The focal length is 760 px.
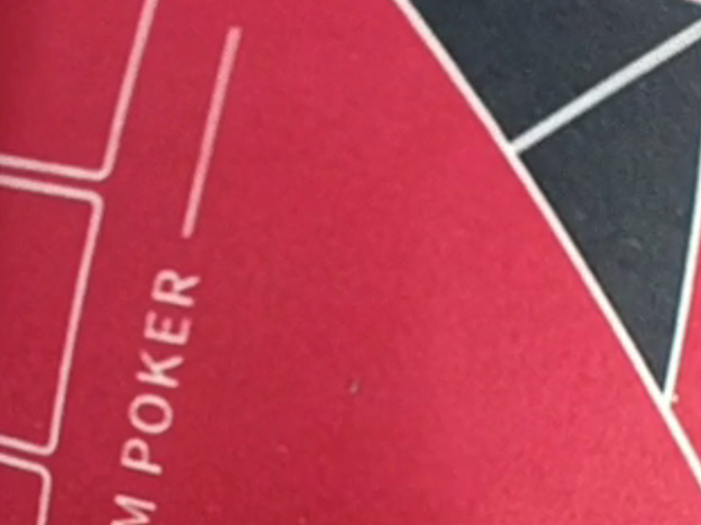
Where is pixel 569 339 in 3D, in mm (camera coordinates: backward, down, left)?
(-96, 10, -29)

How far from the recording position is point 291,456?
0.09m

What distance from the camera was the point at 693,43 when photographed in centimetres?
10.1

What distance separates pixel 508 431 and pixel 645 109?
48mm

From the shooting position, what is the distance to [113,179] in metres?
0.10

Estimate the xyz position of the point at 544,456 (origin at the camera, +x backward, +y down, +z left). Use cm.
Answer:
(-9.5, 2.5, -2.6)

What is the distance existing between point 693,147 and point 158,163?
73 mm

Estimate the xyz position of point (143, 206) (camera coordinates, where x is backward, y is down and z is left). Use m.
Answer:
(-0.096, -0.008, 0.027)

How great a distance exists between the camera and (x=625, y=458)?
95 mm

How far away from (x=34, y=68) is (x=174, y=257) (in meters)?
0.03

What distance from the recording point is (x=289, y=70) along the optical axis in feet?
0.32

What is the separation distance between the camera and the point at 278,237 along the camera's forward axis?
0.10 meters

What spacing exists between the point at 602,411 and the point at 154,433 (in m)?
0.06

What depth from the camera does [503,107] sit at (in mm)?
99

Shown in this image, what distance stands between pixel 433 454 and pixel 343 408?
0.01 m

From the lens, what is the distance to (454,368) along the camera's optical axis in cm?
9.6

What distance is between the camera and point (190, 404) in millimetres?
94

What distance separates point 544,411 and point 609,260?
0.02 meters
